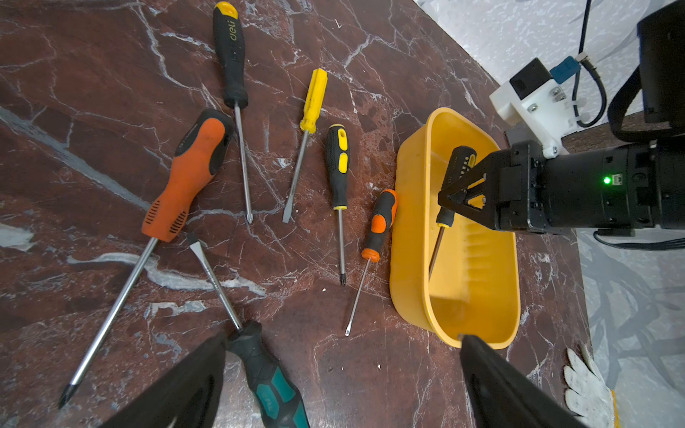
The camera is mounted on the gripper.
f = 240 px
1. Side offset from my fingertips to the teal-handled screwdriver at (271,382)? No need to be exact.
left by 5 centimeters
